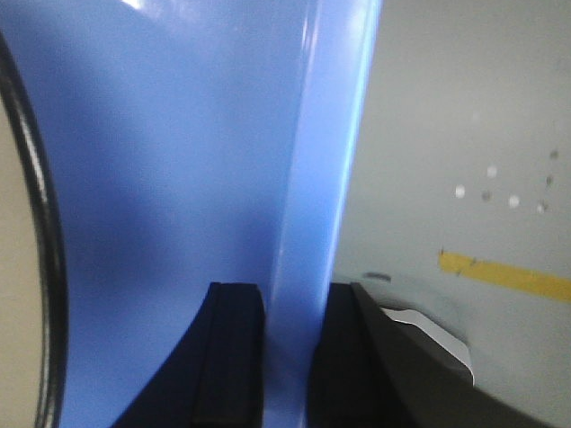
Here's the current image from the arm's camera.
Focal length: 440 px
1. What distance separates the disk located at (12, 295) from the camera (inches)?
5.5
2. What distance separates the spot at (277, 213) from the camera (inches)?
6.1
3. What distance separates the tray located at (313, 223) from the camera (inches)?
4.0
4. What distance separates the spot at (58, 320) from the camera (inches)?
4.2
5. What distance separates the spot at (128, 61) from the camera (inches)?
5.8
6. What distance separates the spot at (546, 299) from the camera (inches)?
38.0
